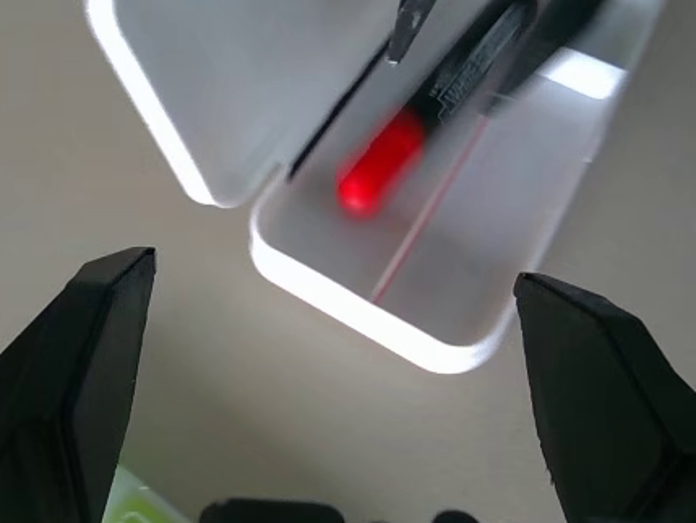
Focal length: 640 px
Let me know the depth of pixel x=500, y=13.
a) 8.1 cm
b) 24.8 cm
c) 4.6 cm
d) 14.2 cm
b) 24.8 cm
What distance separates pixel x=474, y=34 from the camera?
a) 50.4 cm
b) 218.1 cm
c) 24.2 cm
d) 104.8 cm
c) 24.2 cm
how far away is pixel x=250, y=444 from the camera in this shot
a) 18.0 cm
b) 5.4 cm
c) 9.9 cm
a) 18.0 cm
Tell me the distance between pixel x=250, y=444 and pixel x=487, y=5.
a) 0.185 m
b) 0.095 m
a) 0.185 m
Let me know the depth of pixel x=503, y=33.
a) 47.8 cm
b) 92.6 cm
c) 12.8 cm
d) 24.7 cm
d) 24.7 cm
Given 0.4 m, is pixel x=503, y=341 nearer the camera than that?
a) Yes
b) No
a) Yes
